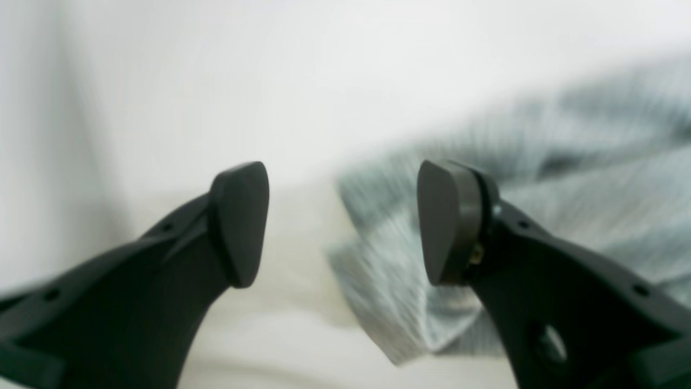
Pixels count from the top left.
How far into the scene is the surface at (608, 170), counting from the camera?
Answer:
14.2 cm
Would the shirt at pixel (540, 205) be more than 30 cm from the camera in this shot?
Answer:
No
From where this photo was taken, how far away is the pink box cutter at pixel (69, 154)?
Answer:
I don't see a pink box cutter.
